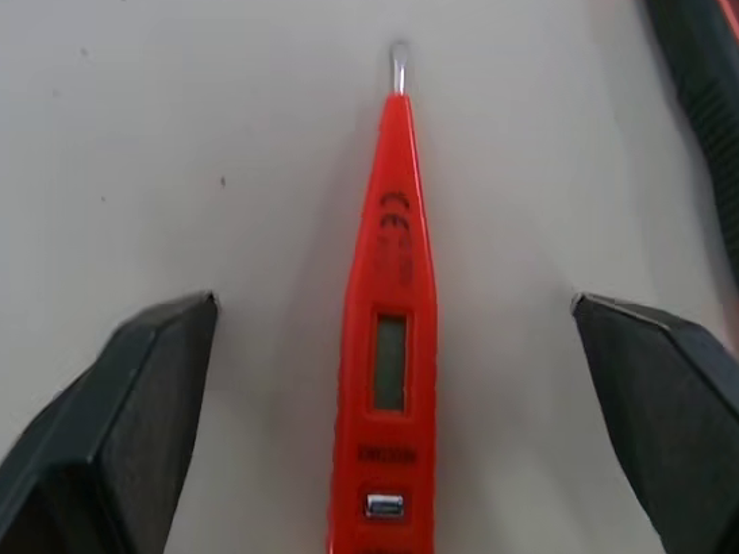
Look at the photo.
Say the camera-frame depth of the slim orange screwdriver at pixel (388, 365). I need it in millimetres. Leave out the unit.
94
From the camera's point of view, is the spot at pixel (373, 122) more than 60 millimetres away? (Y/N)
Y.
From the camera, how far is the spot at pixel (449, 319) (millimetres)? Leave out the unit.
102
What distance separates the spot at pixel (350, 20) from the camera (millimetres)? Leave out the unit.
120
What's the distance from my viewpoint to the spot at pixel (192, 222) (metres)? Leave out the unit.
0.104
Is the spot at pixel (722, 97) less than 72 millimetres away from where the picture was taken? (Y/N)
N.
